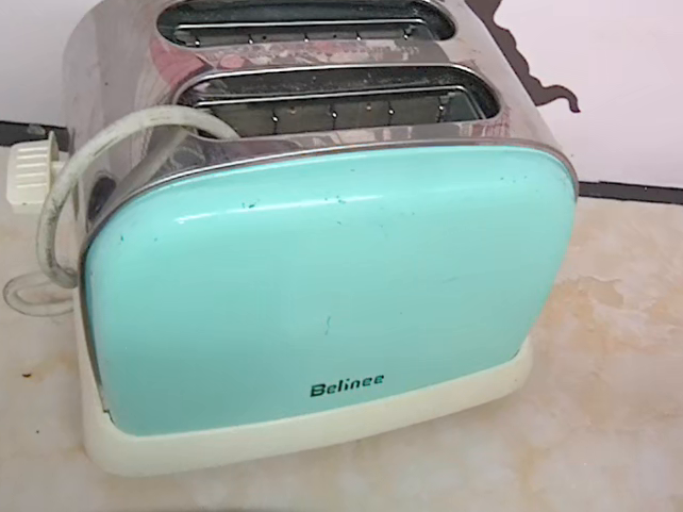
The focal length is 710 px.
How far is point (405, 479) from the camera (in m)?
0.43
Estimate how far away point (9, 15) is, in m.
0.50
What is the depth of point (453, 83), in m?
0.35
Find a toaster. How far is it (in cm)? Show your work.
Position in the image: (316, 265)
Edge pixels: (74, 234), (575, 194)
Size in pixels = √((575 − 74)² + (234 − 194)²) = 503 px
Actual size ≈ 23.0 cm
Depth = focal length × actual size ÷ size in pixels = 710 × 23.0 ÷ 503 = 32.5 cm
